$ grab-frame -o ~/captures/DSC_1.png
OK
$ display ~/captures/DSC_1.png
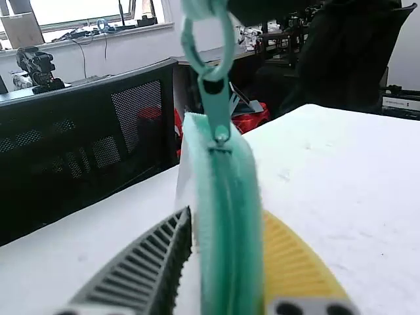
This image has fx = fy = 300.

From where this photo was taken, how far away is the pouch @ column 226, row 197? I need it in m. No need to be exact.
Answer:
0.10
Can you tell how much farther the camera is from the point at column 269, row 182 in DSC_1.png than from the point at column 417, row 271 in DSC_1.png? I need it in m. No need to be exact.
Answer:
0.19
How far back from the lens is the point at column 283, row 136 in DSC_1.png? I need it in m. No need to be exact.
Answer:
0.61
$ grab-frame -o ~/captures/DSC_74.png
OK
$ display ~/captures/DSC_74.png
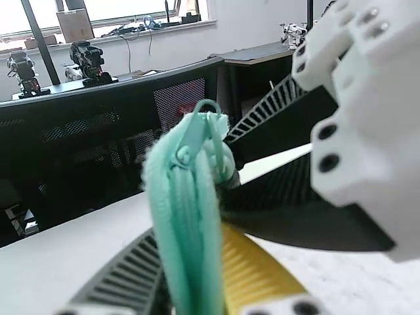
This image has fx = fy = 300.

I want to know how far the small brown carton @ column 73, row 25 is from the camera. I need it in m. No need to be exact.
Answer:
1.69
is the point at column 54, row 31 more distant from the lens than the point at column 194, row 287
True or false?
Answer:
true
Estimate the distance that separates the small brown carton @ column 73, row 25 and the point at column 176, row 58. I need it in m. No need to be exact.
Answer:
0.73
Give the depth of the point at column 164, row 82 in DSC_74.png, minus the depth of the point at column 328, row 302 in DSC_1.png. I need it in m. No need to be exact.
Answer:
0.52
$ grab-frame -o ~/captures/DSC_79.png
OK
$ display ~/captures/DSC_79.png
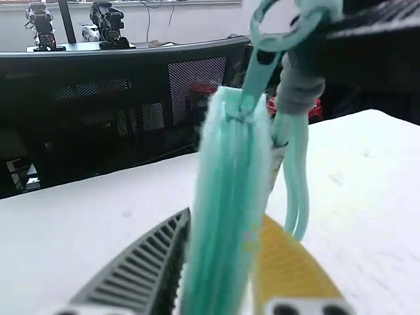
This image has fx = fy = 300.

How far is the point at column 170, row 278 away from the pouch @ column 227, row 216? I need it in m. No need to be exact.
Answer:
0.03
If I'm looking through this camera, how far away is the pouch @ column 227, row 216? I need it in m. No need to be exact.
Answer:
0.10
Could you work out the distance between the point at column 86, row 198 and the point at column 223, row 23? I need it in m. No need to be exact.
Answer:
1.98
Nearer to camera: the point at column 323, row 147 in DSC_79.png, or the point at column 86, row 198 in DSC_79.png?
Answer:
point at column 86, row 198 in DSC_79.png
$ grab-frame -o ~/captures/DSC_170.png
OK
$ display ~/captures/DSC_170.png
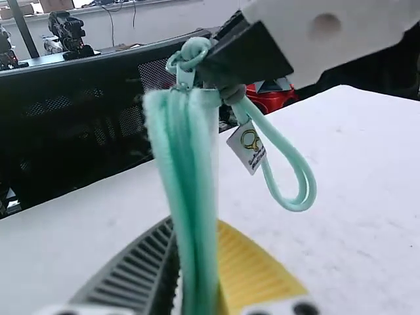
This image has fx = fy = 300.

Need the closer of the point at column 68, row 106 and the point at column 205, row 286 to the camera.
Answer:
point at column 205, row 286
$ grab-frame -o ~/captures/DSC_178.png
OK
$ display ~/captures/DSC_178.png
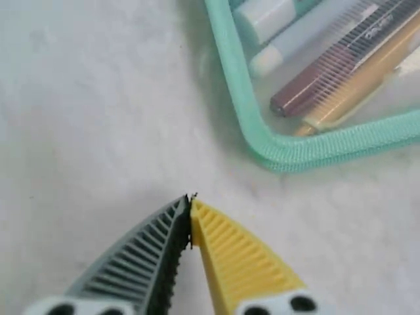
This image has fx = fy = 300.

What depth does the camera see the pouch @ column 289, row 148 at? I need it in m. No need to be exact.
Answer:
0.13
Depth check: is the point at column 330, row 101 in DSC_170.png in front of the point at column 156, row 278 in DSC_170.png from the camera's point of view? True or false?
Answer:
false
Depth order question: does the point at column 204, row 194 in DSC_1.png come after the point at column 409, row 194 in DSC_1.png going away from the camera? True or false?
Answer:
false
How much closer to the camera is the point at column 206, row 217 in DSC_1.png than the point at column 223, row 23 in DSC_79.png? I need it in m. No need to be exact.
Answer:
2.03
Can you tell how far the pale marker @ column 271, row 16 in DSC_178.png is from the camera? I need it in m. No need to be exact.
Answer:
0.14
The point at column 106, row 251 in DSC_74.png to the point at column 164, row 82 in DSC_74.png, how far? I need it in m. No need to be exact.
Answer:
0.34
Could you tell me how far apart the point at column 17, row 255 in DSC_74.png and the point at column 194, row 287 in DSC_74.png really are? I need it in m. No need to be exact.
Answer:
0.45
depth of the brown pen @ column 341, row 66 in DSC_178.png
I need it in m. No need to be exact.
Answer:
0.14
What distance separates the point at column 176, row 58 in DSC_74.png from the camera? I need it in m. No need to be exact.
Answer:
2.20
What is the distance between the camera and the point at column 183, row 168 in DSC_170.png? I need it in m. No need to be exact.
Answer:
0.10
